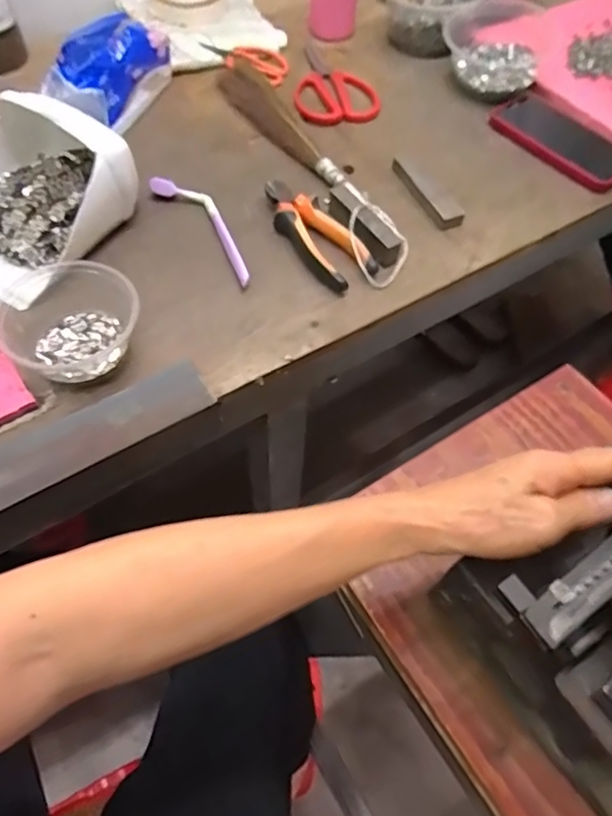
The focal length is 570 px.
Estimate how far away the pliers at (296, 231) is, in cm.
56.0
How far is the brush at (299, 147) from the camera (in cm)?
61.9
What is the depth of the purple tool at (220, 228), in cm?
56.2
